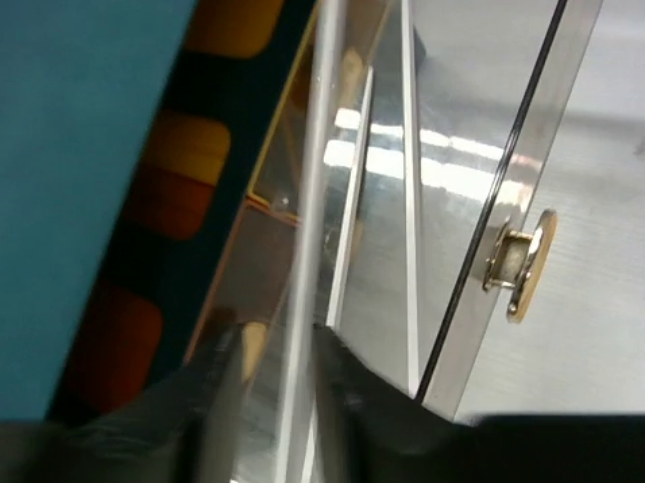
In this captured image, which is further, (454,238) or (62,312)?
(454,238)

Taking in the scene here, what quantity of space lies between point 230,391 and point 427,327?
11.10 inches

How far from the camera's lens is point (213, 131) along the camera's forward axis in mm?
286

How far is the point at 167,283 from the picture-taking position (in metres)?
0.277

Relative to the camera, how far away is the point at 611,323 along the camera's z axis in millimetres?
335

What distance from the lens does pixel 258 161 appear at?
0.275 m

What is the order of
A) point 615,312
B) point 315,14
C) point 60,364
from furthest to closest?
1. point 615,312
2. point 315,14
3. point 60,364

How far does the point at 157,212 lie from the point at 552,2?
31.1cm

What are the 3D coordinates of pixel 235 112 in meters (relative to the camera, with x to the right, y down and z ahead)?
(-0.047, -0.069, 0.284)

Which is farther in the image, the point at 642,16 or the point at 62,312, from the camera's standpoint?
the point at 642,16

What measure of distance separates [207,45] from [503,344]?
263 millimetres

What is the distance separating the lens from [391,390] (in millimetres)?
95

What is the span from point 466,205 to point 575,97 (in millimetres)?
99

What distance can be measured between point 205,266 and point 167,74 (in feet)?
0.323

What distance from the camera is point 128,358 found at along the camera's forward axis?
27.6cm

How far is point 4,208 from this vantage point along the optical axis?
246 mm

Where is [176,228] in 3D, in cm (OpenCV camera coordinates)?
(-7.9, -0.7, 28.3)

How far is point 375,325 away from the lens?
15.53 inches

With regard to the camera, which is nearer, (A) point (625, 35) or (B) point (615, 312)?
(B) point (615, 312)

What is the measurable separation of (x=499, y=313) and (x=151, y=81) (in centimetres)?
26.5

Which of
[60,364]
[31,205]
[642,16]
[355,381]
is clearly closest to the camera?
[355,381]

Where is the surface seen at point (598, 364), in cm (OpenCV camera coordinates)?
(16.7, 7.5, 33.3)

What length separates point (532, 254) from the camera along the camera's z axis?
173 mm
